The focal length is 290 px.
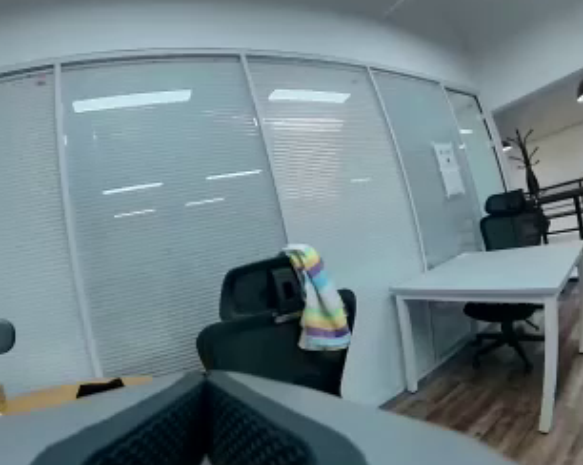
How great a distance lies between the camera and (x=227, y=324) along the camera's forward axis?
742mm

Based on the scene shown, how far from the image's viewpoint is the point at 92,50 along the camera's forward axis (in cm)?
113.0

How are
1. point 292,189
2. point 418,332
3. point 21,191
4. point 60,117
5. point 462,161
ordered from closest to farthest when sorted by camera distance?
point 21,191
point 60,117
point 292,189
point 418,332
point 462,161

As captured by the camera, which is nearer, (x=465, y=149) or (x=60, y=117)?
(x=60, y=117)

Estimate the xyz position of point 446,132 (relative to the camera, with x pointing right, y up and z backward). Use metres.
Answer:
(1.429, 0.873, -2.505)

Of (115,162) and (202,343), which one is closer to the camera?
(202,343)

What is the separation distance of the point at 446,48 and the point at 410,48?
31.07 inches

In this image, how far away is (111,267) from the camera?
3.630 ft

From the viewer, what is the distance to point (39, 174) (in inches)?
38.20

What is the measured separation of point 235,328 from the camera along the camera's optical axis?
74.8 centimetres

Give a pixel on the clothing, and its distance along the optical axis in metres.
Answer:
[321,296], 0.742 metres

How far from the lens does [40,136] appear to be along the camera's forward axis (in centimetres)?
98.3

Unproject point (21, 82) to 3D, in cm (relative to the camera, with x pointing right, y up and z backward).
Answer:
(-130.9, 78.1, -93.6)

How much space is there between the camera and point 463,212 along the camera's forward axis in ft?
8.01

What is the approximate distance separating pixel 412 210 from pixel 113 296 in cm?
196.9

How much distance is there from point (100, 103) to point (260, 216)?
39.89 inches

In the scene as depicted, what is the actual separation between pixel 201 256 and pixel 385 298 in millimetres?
1204

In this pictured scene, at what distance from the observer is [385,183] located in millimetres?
1984
